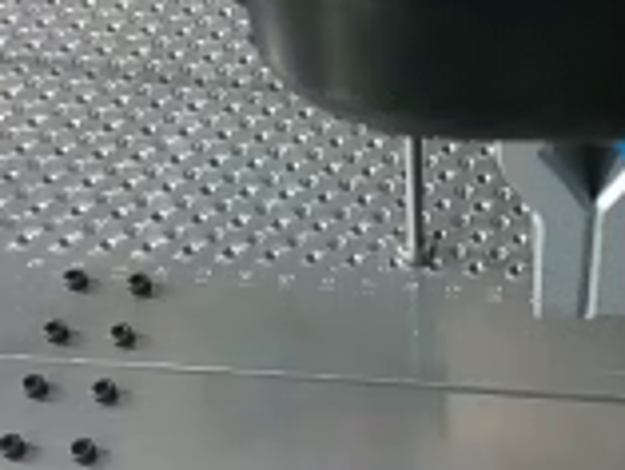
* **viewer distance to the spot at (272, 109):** 26.3 inches
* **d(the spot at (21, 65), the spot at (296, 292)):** 9.1 inches
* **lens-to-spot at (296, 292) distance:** 23.0 inches
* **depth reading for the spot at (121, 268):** 23.7 inches
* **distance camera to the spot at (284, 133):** 25.8 inches
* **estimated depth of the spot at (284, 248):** 23.7 inches
